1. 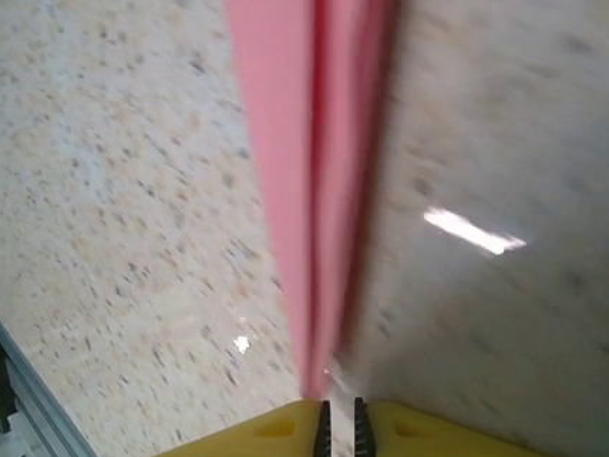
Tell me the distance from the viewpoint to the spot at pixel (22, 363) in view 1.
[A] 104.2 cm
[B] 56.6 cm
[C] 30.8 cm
[C]
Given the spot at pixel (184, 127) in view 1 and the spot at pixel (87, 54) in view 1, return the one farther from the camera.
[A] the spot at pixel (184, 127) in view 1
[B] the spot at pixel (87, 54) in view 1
[B]
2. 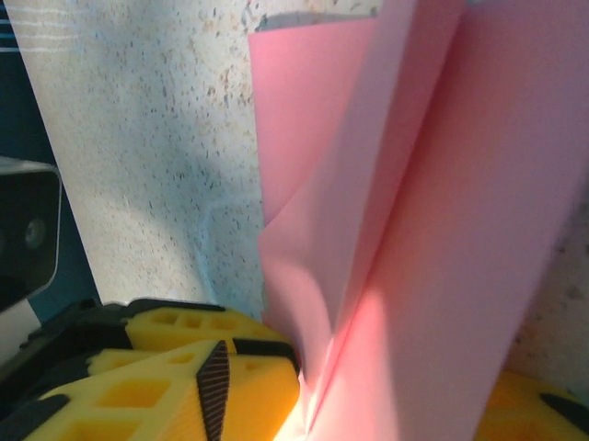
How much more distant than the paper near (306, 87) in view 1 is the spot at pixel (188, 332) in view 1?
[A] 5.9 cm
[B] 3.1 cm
[A]
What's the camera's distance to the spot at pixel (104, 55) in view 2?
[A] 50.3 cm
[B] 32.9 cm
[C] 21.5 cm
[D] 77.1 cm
[C]
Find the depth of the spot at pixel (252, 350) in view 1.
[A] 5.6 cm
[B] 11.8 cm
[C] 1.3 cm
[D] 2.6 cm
[B]
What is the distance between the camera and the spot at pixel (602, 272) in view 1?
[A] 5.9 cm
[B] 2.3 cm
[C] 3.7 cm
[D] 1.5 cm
[A]
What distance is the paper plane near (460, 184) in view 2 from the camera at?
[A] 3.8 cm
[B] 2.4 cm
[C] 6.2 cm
[C]
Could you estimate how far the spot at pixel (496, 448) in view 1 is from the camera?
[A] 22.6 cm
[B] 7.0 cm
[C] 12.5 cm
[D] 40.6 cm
[B]
